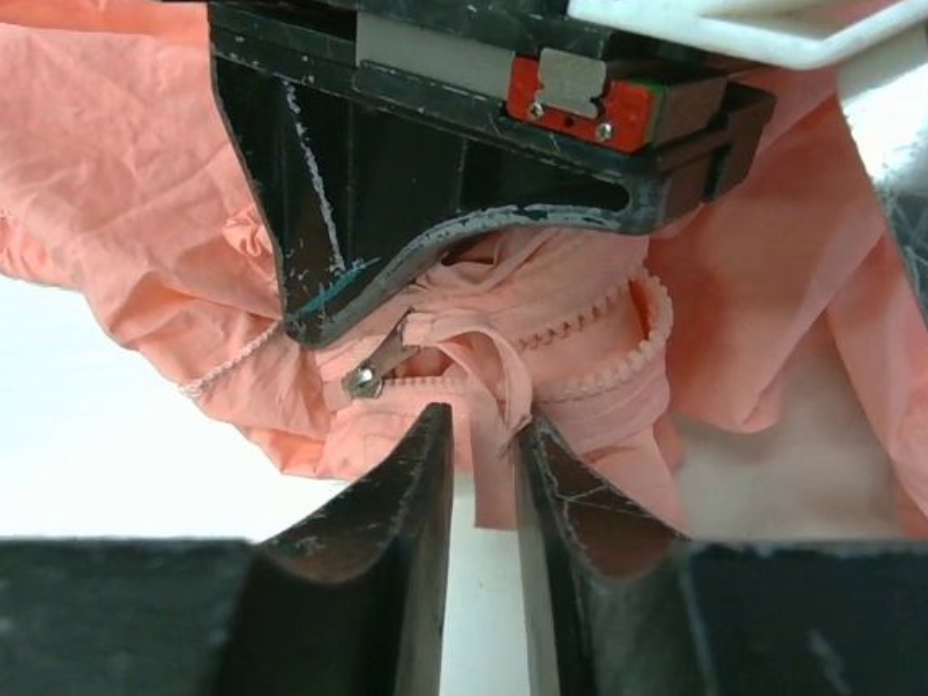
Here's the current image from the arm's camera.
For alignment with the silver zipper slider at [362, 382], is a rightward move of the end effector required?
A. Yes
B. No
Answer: B.
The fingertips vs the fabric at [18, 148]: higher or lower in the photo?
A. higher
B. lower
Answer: B.
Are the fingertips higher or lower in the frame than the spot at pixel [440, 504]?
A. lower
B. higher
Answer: B.
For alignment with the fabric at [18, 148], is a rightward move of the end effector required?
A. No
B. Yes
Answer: A.
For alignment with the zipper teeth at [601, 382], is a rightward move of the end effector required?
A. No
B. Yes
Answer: B.
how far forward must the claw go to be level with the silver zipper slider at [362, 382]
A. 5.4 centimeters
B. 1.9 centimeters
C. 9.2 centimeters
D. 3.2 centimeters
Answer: B.
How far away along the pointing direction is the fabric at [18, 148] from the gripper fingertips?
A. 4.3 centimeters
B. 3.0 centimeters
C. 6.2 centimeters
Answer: C.
